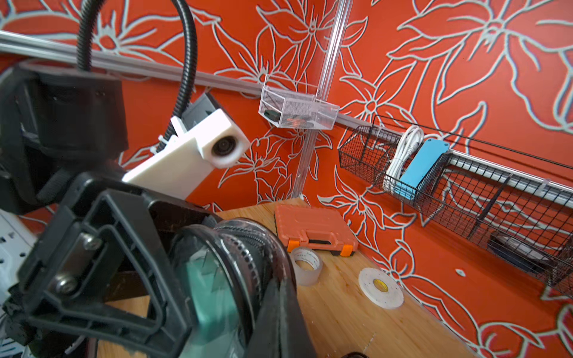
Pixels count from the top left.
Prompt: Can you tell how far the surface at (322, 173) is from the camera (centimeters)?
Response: Roughly 90.3 centimeters.

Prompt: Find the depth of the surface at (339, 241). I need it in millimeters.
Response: Depth: 664 millimeters.

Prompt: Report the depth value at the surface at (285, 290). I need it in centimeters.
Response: About 8.4 centimeters.

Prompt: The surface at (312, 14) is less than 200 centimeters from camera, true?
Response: Yes.

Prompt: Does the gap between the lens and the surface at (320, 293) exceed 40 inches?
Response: No.

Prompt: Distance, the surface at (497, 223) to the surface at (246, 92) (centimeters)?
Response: I'd say 73.9 centimeters.

